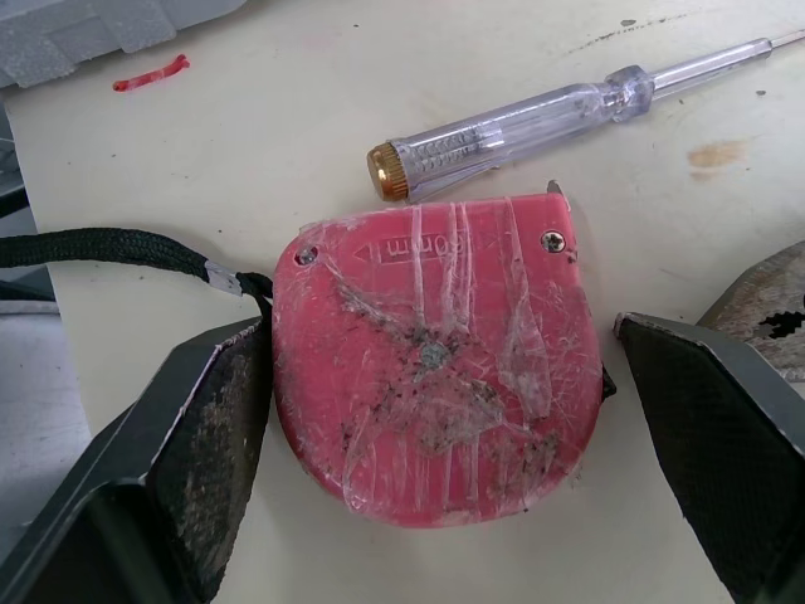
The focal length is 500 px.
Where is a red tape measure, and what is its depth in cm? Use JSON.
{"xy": [433, 376], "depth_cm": 8.3}
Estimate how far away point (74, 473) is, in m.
0.056
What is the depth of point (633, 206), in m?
0.114
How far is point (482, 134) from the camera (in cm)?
11.1
